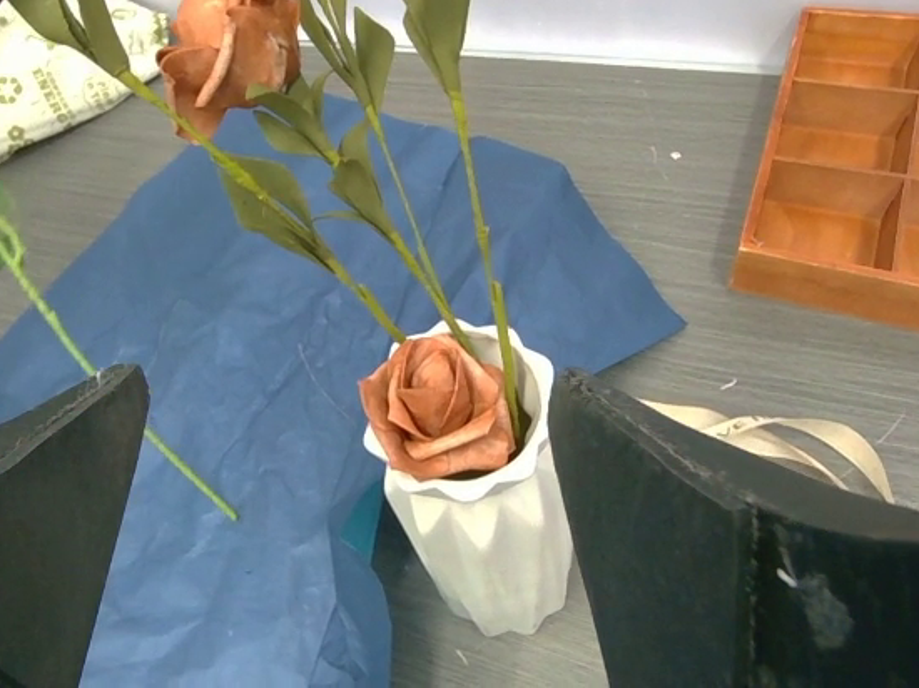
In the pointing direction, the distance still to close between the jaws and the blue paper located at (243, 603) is 6.6 cm.
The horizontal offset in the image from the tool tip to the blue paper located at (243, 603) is 7.0 cm to the left.
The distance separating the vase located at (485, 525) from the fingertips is 14.1 cm.
